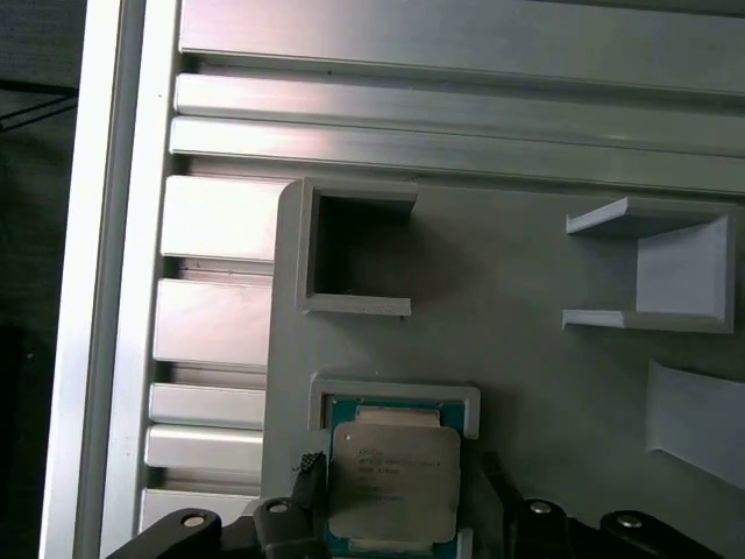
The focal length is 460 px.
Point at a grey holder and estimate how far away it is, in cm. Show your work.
Pixel: (681, 259)
Opposite edges: (648, 328), (651, 199)
Span in pixels = √((651 − 648)² + (328 − 199)²) = 129 px
True span ≈ 3.8 cm
Depth = focal length × true span ÷ span in pixels = 460 × 3.8 ÷ 129 = 13.6 cm
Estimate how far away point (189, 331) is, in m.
0.176
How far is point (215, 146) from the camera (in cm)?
17.8
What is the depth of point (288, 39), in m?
0.179
